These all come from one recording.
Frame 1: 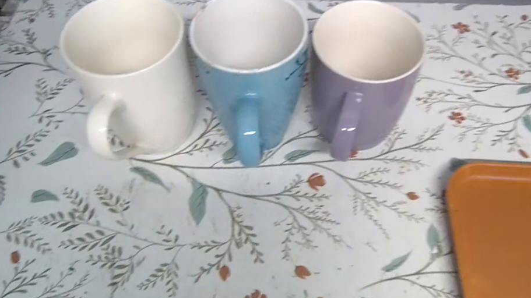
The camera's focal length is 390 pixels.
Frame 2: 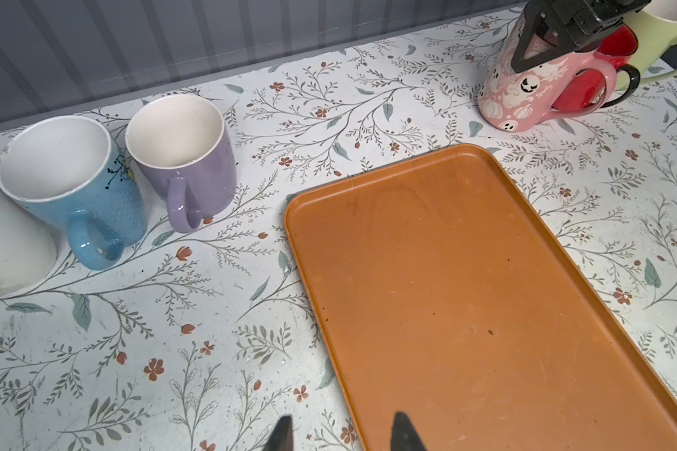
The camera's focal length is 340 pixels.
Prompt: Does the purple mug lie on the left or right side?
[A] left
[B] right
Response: [A] left

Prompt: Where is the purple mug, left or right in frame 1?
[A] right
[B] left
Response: [A] right

